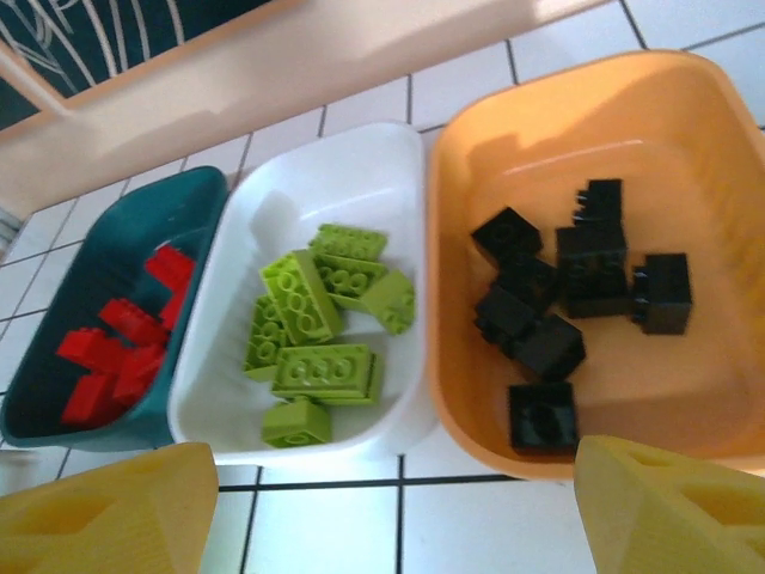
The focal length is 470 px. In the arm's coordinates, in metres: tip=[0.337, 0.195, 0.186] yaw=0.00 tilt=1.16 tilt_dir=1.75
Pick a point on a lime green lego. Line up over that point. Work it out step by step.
Lime green lego: pixel (301, 423)
Spot straight below the gripper: (540, 573)
Gap right in the picture ≈ -0.113 m
Gap up in the picture ≈ 0.079 m
Picture right, in the arm's axes = (cos(yaw), sin(yaw)) = (cos(0.00), sin(0.00)) = (1.000, 0.000)
Picture up, in the arm's axes = (-sin(yaw), cos(yaw)) = (0.000, 1.000)
Move = gap right · picture right + gap up · picture up = -0.113 · (1.000, 0.000) + 0.079 · (0.000, 1.000) = (-0.113, 0.079) m
Target = tip + move = (0.337, 0.195) + (-0.113, 0.079) = (0.224, 0.274) m
Length of the move = √((-0.113)² + 0.079²) = 0.138 m
Lined up already (within 0.02 m)? 0.138 ≥ 0.02, so no
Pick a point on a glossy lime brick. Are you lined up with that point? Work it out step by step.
Glossy lime brick: pixel (336, 239)
Spot straight below the gripper: (540, 573)
Gap right in the picture ≈ -0.105 m
Gap up in the picture ≈ 0.233 m
Picture right, in the arm's axes = (cos(yaw), sin(yaw)) = (cos(0.00), sin(0.00)) = (1.000, 0.000)
Picture up, in the arm's axes = (-sin(yaw), cos(yaw)) = (0.000, 1.000)
Move = gap right · picture right + gap up · picture up = -0.105 · (1.000, 0.000) + 0.233 · (0.000, 1.000) = (-0.105, 0.233) m
Target = tip + move = (0.337, 0.195) + (-0.105, 0.233) = (0.232, 0.428) m
Length of the move = √((-0.105)² + 0.233²) = 0.256 m
Lined up (within 0.02 m)? 0.256 ≥ 0.02, so no
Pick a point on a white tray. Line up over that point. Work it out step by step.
White tray: pixel (360, 178)
Spot straight below the gripper: (540, 573)
Gap right in the picture ≈ -0.075 m
Gap up in the picture ≈ 0.272 m
Picture right, in the arm's axes = (cos(yaw), sin(yaw)) = (cos(0.00), sin(0.00)) = (1.000, 0.000)
Picture up, in the arm's axes = (-sin(yaw), cos(yaw)) = (0.000, 1.000)
Move = gap right · picture right + gap up · picture up = -0.075 · (1.000, 0.000) + 0.272 · (0.000, 1.000) = (-0.075, 0.272) m
Target = tip + move = (0.337, 0.195) + (-0.075, 0.272) = (0.262, 0.467) m
Length of the move = √((-0.075)² + 0.272²) = 0.282 m
Lined up already (within 0.02 m)? 0.282 ≥ 0.02, so no
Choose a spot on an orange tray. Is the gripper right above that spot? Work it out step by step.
Orange tray: pixel (658, 120)
Spot straight below the gripper: (540, 573)
Gap right in the picture ≈ 0.131 m
Gap up in the picture ≈ 0.238 m
Picture right, in the arm's axes = (cos(yaw), sin(yaw)) = (cos(0.00), sin(0.00)) = (1.000, 0.000)
Picture up, in the arm's axes = (-sin(yaw), cos(yaw)) = (0.000, 1.000)
Move = gap right · picture right + gap up · picture up = 0.131 · (1.000, 0.000) + 0.238 · (0.000, 1.000) = (0.131, 0.238) m
Target = tip + move = (0.337, 0.195) + (0.131, 0.238) = (0.468, 0.433) m
Length of the move = √(0.131² + 0.238²) = 0.272 m
Lined up (within 0.02 m)? 0.272 ≥ 0.02, so no
